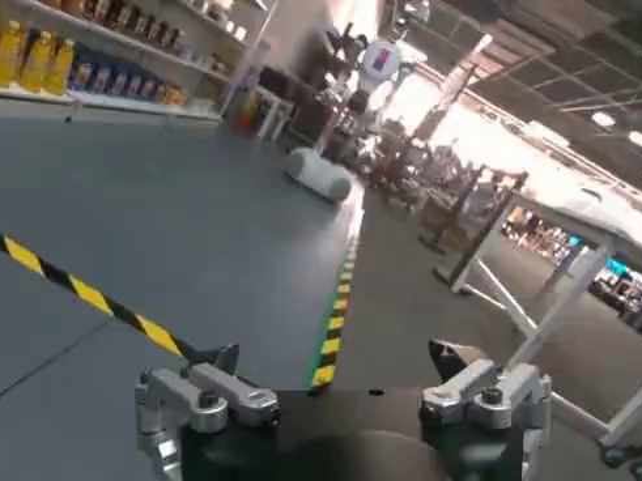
Input: What distance is the spot at pixel 221,20 from the camera at (feet)?
Output: 11.2
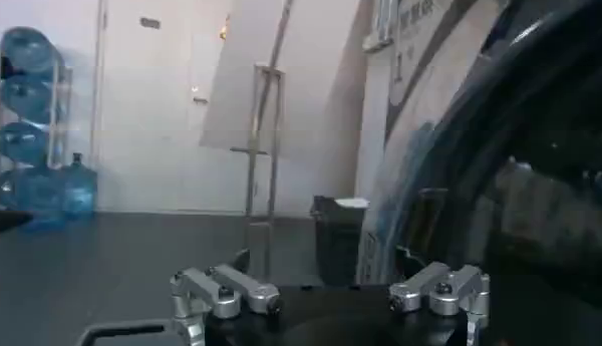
Input: What distance is the spot at pixel 50,107 from the camera at (feet)?
Output: 8.2
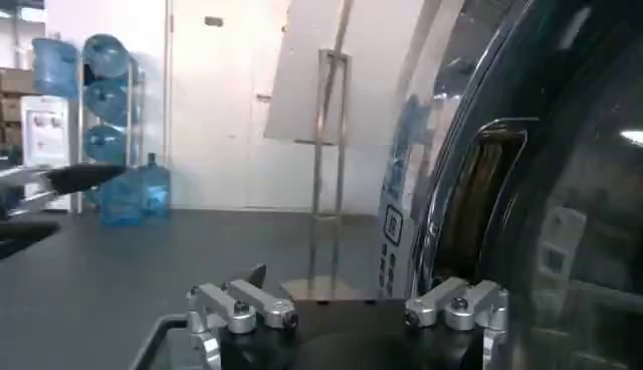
Input: What distance is the spot at pixel 132,102 from the camera at (feet)?
Output: 8.7
